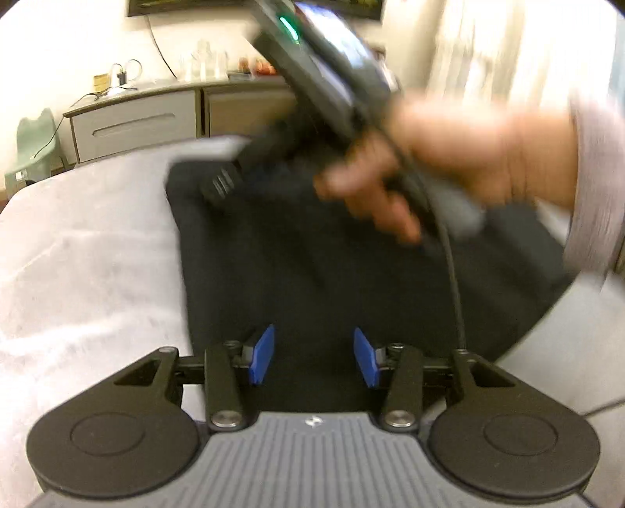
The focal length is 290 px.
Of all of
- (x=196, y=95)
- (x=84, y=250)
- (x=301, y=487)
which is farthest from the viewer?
(x=196, y=95)

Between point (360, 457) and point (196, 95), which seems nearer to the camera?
point (360, 457)

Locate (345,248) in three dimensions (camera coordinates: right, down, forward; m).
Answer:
(0.023, -0.011, 0.219)

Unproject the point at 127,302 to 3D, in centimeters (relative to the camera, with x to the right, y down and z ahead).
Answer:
(-13.3, 2.9, 17.2)

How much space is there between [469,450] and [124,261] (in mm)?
249

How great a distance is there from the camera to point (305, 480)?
0.045 metres

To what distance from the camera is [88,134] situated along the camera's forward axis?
0.889 m

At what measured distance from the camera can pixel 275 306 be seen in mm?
173

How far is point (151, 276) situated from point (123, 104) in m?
1.214

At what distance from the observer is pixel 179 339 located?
0.152 metres

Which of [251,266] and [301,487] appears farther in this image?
[251,266]

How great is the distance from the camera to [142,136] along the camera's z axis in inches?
40.74

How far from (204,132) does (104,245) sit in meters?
1.143

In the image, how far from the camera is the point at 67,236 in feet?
0.720

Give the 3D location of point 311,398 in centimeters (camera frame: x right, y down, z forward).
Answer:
(-0.2, 6.9, 13.6)

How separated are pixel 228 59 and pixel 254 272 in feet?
5.207

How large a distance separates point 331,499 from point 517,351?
0.635 feet

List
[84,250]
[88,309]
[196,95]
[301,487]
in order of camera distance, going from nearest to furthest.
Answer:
[301,487] < [88,309] < [84,250] < [196,95]

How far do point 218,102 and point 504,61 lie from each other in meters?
1.791

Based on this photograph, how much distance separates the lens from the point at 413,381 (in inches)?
3.02

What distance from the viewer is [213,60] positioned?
1.052 metres

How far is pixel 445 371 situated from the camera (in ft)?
0.288

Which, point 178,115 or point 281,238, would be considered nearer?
point 281,238
